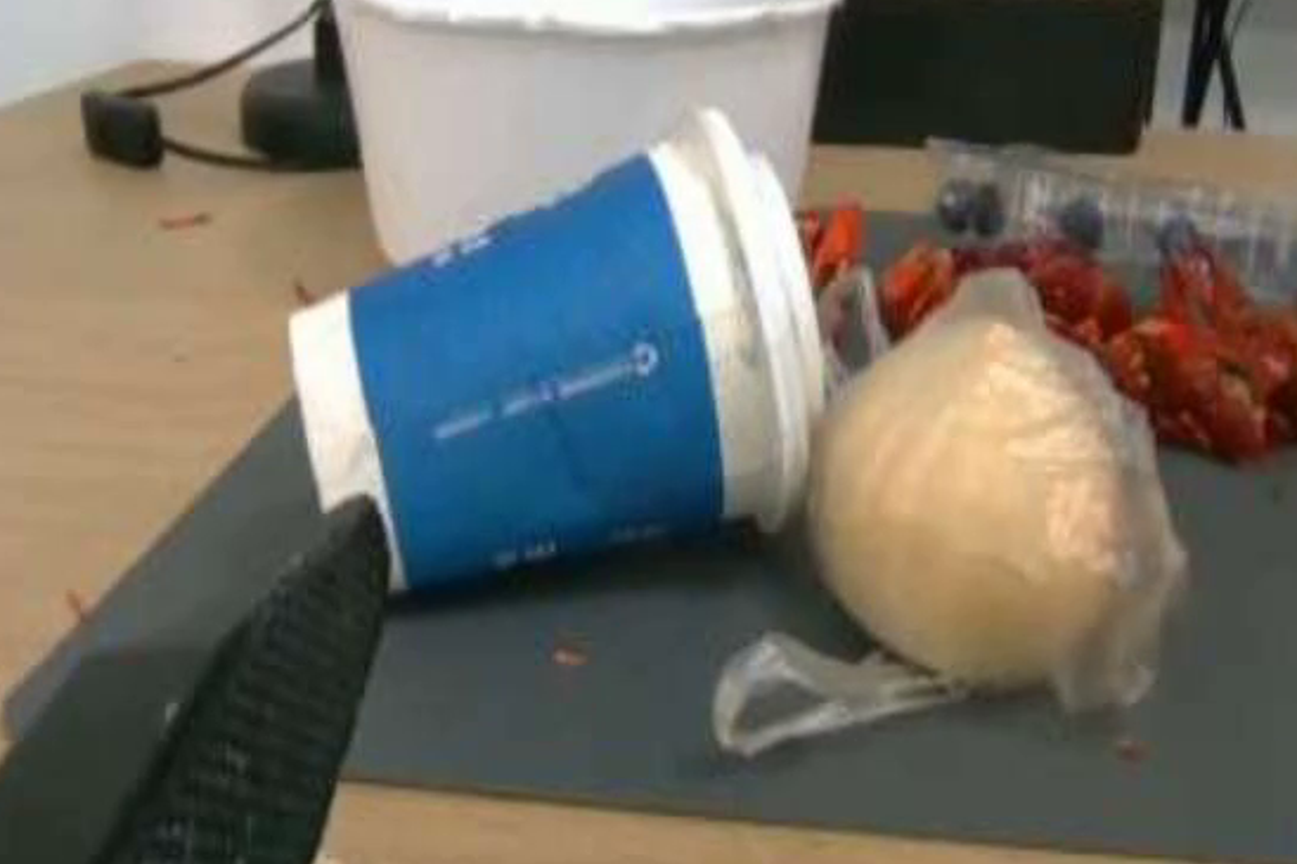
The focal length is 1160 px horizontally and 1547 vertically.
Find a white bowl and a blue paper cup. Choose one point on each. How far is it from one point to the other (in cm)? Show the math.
White bowl: at (514, 69), depth ≈ 41.4 cm
Blue paper cup: at (585, 377), depth ≈ 27.9 cm
Difference across the image ≈ 9.5 cm
Depth difference = 41.4 - 27.9 = 13.5 cm
Total distance = √(difference across the image² + depth difference²) = √(9.5² + 13.5²) = 16.5 cm
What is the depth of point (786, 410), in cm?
28.5
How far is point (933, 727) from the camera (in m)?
0.261
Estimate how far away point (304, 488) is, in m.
0.345
